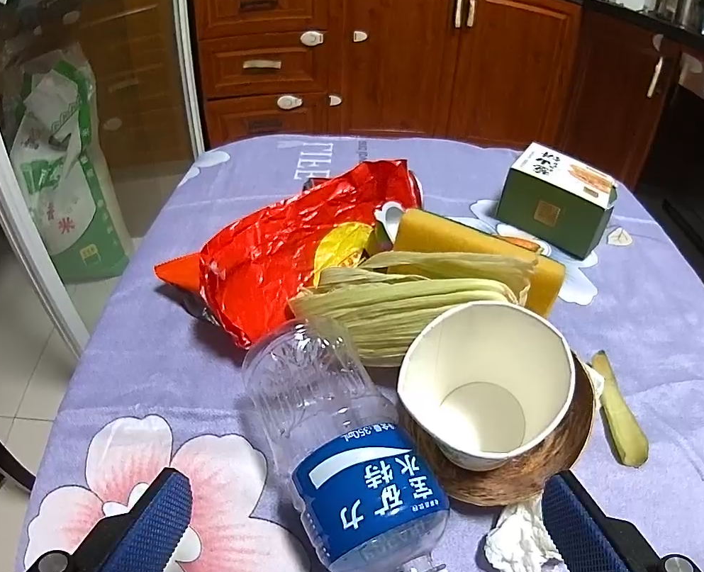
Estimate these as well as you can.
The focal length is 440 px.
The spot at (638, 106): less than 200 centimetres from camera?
yes
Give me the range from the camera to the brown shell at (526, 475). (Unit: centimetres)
The brown shell at (526, 475) sits about 20.2 centimetres away.
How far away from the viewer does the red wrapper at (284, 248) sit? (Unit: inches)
Somewhere near 12.2 inches.
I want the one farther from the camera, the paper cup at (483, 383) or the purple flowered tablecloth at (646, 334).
The purple flowered tablecloth is further away.
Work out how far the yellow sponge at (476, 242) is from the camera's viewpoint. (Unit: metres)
The depth is 0.264 metres.
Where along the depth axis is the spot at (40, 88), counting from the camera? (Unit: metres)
Depth: 0.777 metres.
